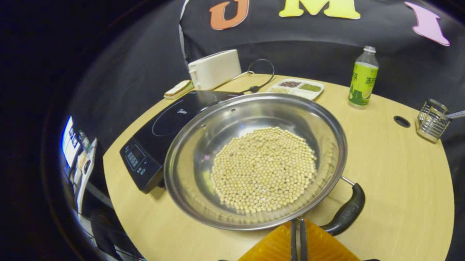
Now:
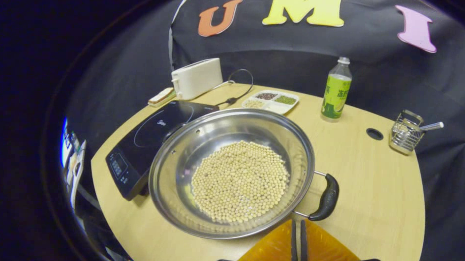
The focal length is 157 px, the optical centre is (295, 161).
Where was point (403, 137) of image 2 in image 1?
[430, 125]
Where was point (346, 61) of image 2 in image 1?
[372, 50]
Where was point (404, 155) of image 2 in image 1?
[431, 143]
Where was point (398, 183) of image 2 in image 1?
[429, 170]
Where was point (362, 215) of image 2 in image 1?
[400, 200]
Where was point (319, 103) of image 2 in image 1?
[345, 91]
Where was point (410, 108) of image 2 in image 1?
[434, 98]
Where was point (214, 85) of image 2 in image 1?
[233, 76]
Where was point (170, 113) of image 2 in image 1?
[191, 102]
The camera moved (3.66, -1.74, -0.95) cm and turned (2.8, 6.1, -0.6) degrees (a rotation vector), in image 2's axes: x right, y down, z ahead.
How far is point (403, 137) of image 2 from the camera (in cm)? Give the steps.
Same point in image 1: (430, 125)
Lens distortion: too large to triangulate
Depth ~ 33.6 cm
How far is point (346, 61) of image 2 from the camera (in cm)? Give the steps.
Same point in image 1: (372, 50)
Lens distortion: too large to triangulate
Depth ~ 30.3 cm
